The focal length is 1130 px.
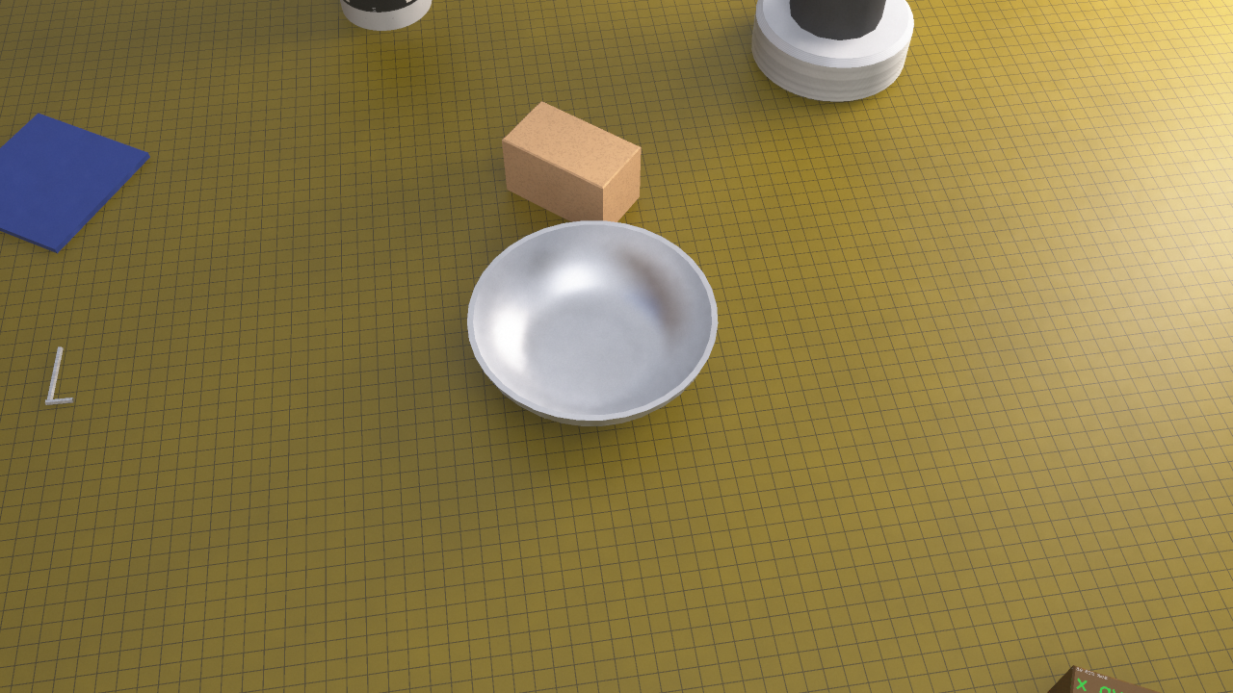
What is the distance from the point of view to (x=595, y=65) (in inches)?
28.79

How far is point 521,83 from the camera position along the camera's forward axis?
721mm

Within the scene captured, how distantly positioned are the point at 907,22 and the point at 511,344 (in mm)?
331

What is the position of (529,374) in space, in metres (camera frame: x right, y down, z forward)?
(-0.045, 0.015, 0.583)

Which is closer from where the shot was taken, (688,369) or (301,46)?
(688,369)

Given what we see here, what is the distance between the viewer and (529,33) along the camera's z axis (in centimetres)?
75.0

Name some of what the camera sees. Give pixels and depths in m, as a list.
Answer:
- tile (59,179): 0.665 m
- bowl (592,322): 0.605 m

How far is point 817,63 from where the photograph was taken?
27.01 inches

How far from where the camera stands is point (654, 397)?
56.7cm

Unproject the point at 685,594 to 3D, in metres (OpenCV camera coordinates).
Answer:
(0.032, 0.114, 0.520)

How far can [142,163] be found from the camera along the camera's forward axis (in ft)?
2.220

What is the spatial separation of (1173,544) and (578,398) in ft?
0.969

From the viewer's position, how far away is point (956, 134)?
2.284 feet

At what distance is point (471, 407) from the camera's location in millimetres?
579

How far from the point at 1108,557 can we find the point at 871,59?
0.325m

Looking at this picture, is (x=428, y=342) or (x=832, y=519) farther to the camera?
(x=428, y=342)

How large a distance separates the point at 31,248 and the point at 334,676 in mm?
322

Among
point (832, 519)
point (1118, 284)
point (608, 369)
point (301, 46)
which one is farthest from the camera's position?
point (301, 46)
